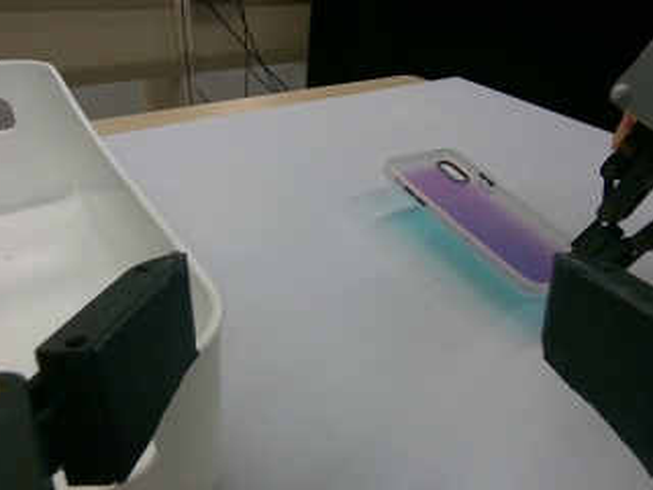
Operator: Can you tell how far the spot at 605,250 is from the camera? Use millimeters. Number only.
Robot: 240
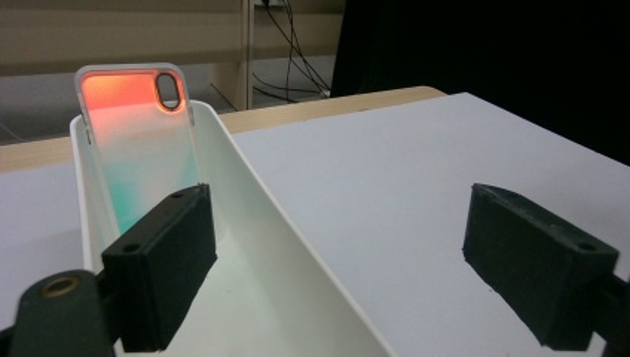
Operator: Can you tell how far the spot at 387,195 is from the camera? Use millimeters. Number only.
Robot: 359
